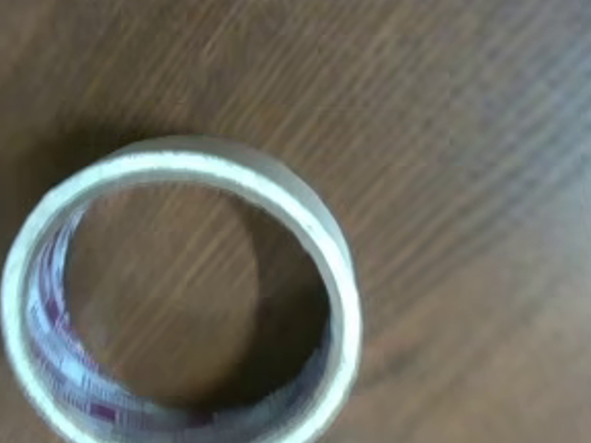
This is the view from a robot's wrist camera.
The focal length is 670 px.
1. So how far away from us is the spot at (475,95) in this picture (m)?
Approx. 0.174 metres.
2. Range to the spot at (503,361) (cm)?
Approx. 19.4 centimetres.
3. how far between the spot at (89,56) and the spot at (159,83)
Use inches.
Approx. 0.7 inches.
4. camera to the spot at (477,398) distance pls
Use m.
Approx. 0.198 metres.
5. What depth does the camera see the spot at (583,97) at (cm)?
Approx. 17.4 centimetres.
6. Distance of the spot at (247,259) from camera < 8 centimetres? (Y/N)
N.
